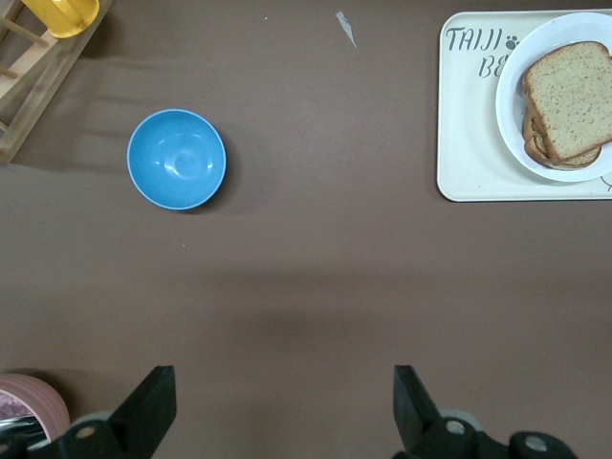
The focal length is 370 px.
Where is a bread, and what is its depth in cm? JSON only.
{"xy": [566, 83], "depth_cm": 48.4}
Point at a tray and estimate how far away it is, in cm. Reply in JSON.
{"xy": [479, 169], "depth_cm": 54.8}
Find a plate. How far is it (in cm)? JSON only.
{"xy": [572, 28], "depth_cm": 50.0}
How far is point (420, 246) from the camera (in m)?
0.56
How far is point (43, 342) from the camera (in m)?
0.58
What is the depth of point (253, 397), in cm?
59.0
